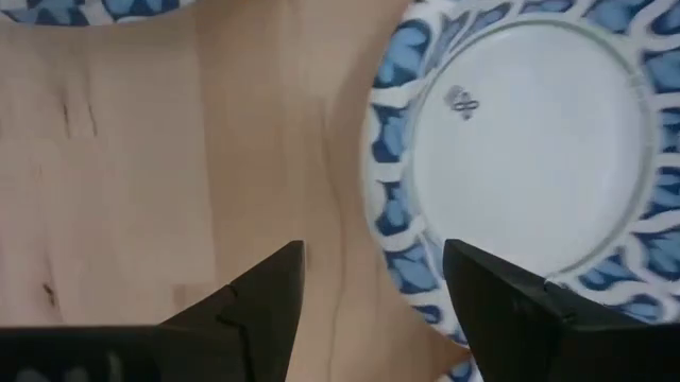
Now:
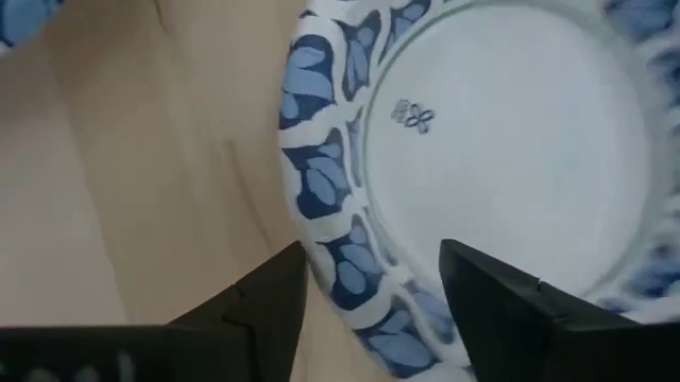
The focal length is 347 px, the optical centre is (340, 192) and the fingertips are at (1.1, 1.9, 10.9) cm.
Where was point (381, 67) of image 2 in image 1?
[450, 55]
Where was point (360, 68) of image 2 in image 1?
[438, 53]
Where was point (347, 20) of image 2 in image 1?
[450, 15]
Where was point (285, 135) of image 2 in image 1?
[377, 93]
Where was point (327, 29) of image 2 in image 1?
[434, 18]
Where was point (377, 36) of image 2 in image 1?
[459, 30]
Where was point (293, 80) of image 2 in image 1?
[396, 52]
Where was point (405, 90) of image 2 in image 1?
[463, 79]
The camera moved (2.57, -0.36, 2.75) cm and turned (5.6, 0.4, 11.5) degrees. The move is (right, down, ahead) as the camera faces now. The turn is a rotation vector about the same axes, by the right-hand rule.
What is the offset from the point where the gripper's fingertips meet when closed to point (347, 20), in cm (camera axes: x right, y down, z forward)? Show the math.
Match in image 1: (450, 15)
Lens distortion: small
With the camera's turn undone = (450, 15) rotated by (-5.6, -0.4, -11.5) degrees = (410, 39)
Parallax in x = 410 − 347 = 63 px
Pixels from centre = 410 − 340 = 70 px
Depth = (focal length × move right − pixels from centre × move ahead) / parallax = (347 × 2.57 − 70 × 2.75) / 63 = (891.79 − 192.5) / 63 = 699.29 / 63 = 11.1 cm
Right of the camera = (x − centre x) × depth / focal length = (347 − 340) × 11.1 / 347 = 0.2 cm
Down from the camera = (y − centre y) × depth / focal length = (20 − 192) × 11.1 / 347 = -5.5 cm
From the fingertips = (right, down, depth) − fingertips = (0.2, -5.5, 11.1) − (1.1, 1.9, 10.9) = (-0.9, -7.4, 0.2) cm
Is that point where the fingertips would close? no
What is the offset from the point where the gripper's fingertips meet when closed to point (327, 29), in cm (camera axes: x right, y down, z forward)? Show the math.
Match in image 1: (434, 18)
Lens distortion: small
With the camera's turn undone = (434, 18) rotated by (-5.6, -0.4, -11.5) degrees = (396, 45)
Parallax in x = 396 − 327 = 69 px
Pixels from centre = 396 − 340 = 56 px
Depth = (focal length × move right − pixels from centre × move ahead) / parallax = (347 × 2.57 − 56 × 2.75) / 69 = (891.79 − 154) / 69 = 737.79 / 69 = 10.7 cm
Right of the camera = (x − centre x) × depth / focal length = (327 − 340) × 10.7 / 347 = -0.4 cm
Down from the camera = (y − centre y) × depth / focal length = (29 − 192) × 10.7 / 347 = -5.0 cm
From the fingertips = (right, down, depth) − fingertips = (-0.4, -5.0, 10.7) − (1.1, 1.9, 10.9) = (-1.5, -6.9, -0.2) cm
Is that point where the fingertips would close? no
